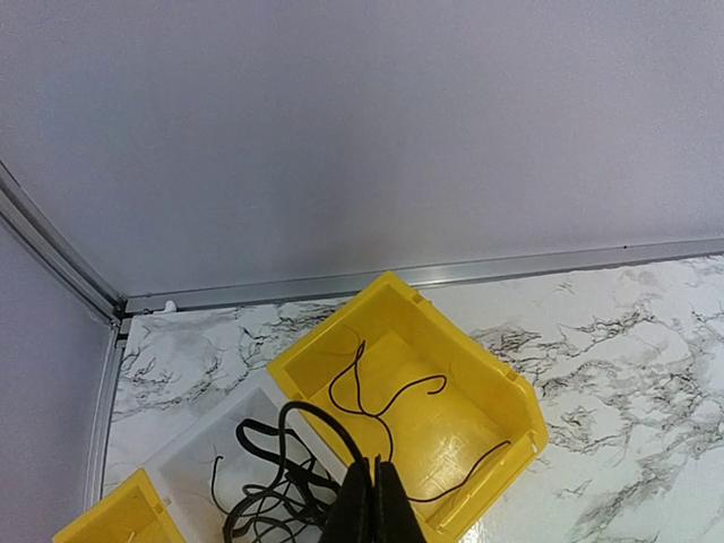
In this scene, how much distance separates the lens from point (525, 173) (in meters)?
0.29

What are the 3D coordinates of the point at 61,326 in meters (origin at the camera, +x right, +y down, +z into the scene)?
(-0.352, 0.054, 0.338)

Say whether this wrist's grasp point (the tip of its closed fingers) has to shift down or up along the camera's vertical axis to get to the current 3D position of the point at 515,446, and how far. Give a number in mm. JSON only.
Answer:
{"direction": "down", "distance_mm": 66}

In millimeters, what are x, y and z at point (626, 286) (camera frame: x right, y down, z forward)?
(278, 8, 349)

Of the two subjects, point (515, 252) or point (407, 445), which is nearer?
point (407, 445)

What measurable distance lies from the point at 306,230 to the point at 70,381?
0.33 meters

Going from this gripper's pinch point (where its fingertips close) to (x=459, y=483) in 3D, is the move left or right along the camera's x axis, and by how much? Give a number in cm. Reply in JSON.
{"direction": "right", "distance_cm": 7.0}

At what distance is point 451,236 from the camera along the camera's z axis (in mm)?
360

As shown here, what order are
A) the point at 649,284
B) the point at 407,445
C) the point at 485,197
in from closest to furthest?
the point at 407,445 → the point at 485,197 → the point at 649,284

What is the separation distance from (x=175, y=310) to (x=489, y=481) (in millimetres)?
362

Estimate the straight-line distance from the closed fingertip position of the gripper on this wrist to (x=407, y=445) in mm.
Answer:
213

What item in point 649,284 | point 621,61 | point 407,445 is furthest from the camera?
point 649,284

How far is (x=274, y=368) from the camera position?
257 millimetres

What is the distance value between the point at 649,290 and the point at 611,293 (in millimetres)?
55

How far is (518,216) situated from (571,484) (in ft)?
0.81

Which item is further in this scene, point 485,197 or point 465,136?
point 485,197

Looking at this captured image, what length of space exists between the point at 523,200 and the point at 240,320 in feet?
0.98

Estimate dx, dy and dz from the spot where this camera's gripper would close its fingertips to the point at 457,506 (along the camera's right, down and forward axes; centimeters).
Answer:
(5.9, 10.0, 12.9)

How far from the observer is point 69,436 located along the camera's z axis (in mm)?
315

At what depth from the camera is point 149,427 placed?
12.35 inches

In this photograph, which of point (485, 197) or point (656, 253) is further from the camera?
point (656, 253)

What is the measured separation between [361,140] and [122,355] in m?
0.36

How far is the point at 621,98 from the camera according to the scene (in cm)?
22.8

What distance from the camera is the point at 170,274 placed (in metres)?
0.39

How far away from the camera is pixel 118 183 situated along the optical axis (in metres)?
0.28

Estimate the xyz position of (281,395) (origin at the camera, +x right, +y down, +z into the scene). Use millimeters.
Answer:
(-60, 79, 247)

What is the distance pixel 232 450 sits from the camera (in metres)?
0.28
